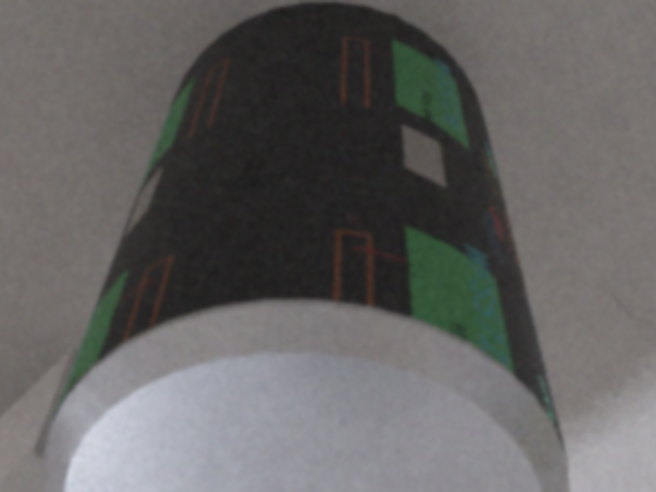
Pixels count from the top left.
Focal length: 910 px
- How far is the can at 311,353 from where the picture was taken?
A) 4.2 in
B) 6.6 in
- A
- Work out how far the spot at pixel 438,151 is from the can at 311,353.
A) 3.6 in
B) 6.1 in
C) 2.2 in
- C
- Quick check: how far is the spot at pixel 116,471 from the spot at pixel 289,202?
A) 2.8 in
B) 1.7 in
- B
